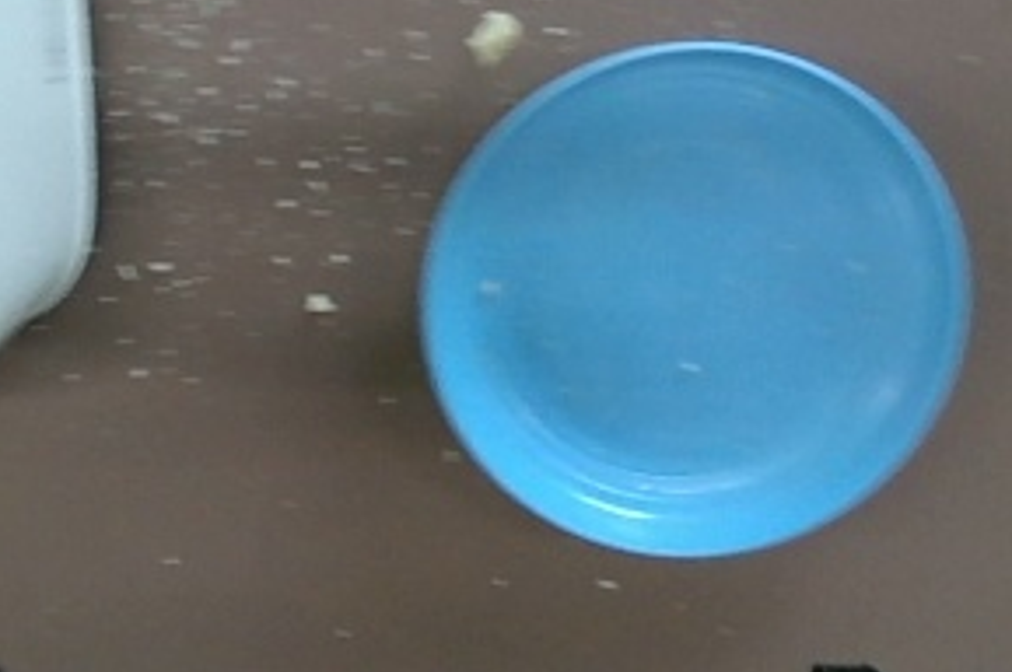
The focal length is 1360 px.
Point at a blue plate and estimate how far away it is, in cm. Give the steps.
Location: (702, 257)
Opposite edges: (425, 299), (968, 299)
Size in the image = 968 - 425 = 543 px
Actual size ≈ 20.0 cm
Depth = focal length · actual size / size in the image = 1360 · 20.0 / 543 = 50.1 cm
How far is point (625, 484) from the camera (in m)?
0.53
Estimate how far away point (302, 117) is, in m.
0.51
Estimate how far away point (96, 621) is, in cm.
55.2
